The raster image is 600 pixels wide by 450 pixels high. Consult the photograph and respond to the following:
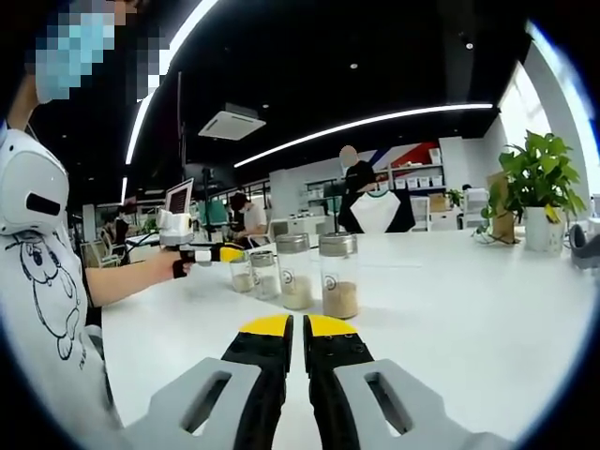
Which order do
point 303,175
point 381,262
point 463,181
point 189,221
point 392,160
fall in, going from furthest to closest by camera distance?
point 303,175
point 392,160
point 463,181
point 381,262
point 189,221

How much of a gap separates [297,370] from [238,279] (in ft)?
0.891

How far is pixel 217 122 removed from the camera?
109.63 inches

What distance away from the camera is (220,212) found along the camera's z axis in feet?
6.478

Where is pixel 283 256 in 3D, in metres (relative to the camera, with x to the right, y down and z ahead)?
(-0.022, 0.049, 0.305)

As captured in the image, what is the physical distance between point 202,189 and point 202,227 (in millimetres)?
413

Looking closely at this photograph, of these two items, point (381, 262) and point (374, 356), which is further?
point (381, 262)

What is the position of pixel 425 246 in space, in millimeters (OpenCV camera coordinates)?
(462, 77, 610)

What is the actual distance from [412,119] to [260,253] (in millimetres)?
4995

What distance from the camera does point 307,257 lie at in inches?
12.27

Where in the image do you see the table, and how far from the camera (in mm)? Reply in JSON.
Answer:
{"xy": [450, 300], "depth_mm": 231}

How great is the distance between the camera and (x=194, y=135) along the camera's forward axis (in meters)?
3.352

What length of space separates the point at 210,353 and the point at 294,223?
3.580m

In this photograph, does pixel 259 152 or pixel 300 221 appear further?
pixel 259 152

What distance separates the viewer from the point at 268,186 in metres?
5.661

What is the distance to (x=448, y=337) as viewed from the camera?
15.2 cm

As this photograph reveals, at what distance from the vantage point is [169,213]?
1.132ft

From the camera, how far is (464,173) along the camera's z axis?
3.366 metres
